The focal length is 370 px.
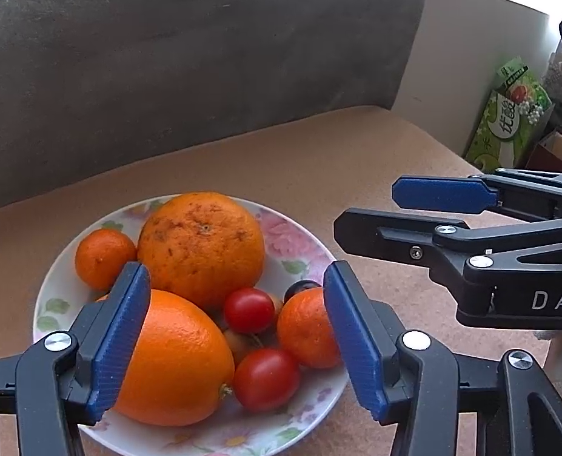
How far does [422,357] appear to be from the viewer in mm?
75

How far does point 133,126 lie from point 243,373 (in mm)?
199

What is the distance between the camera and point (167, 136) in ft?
0.950

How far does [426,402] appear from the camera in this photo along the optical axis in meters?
0.062

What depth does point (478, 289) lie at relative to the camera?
0.096 metres

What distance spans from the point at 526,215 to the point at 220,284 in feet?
0.518

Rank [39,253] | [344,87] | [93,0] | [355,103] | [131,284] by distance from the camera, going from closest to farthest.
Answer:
[131,284], [93,0], [39,253], [344,87], [355,103]

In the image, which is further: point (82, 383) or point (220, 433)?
point (220, 433)

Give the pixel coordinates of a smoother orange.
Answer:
(178,366)

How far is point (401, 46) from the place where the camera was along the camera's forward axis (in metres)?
0.385

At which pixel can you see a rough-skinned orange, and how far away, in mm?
[201,247], 187 mm

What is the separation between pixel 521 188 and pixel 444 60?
41.1cm

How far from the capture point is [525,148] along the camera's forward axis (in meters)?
0.620

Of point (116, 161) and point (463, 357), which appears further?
point (116, 161)

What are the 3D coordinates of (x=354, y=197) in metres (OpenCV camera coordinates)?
(0.064, -0.025, 0.316)

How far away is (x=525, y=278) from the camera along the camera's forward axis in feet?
0.292

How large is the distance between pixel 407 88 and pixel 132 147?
1.209 feet

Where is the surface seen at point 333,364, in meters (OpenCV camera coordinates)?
(0.027, 0.068, 0.175)

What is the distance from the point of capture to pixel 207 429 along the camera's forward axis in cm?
16.0
